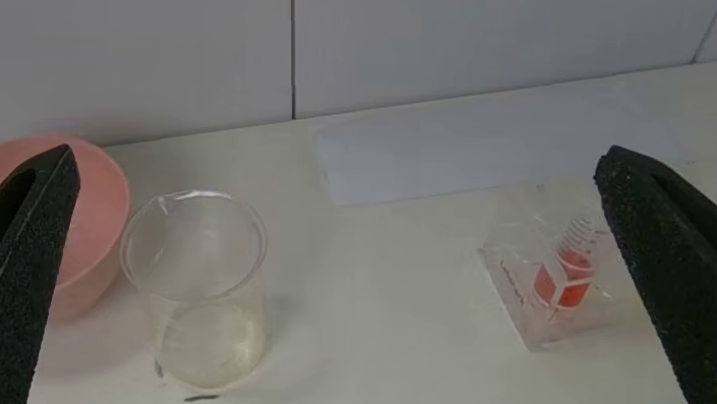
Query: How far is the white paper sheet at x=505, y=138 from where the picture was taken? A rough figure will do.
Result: 57 centimeters
